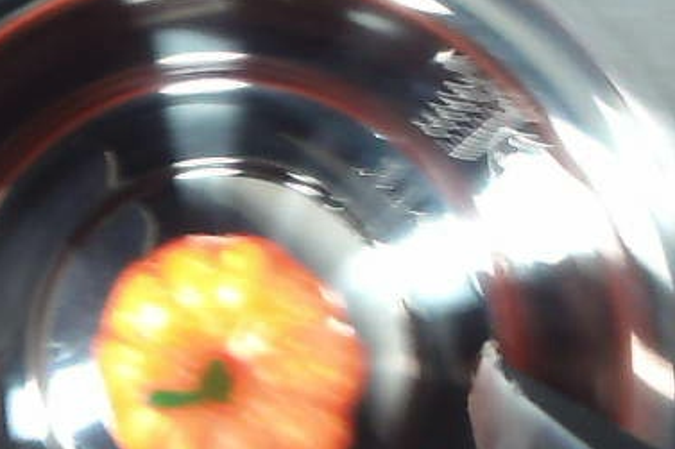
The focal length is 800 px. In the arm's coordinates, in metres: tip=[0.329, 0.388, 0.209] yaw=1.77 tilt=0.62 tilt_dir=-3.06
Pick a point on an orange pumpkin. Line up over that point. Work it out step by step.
Orange pumpkin: pixel (230, 365)
Going straight down, the gripper lands at: (204, 390)
Error right in the image ≈ 0.007 m
Error up in the image ≈ 0.007 m
Image right, in the arm's axes = (cos(yaw), sin(yaw)) = (cos(1.77), sin(1.77)) = (-0.198, 0.980)
Image up, in the arm's axes = (-sin(yaw), cos(yaw)) = (-0.980, -0.198)
Move = error right × image right + error up × image up = 0.007 × (-0.198, 0.980) + 0.007 × (-0.980, -0.198) = (-0.008, 0.005) m
New position = tip + move = (0.329, 0.388) + (-0.008, 0.005) = (0.321, 0.393) m
Distance to move = √((-0.008)² + 0.005²) = 0.009 m
Lined up already (within 0.02 m)? 0.009 < 0.02, so yes
